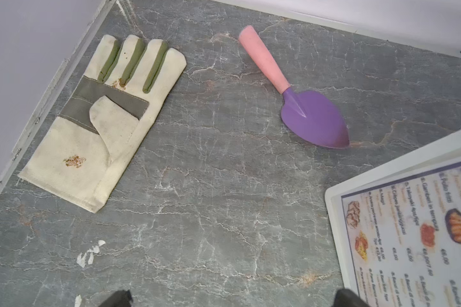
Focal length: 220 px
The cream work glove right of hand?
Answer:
no
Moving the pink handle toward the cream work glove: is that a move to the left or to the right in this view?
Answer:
left
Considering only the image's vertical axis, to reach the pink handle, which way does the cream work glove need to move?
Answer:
up
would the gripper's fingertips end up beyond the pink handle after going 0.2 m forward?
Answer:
no
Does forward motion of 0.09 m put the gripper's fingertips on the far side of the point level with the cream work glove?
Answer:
no
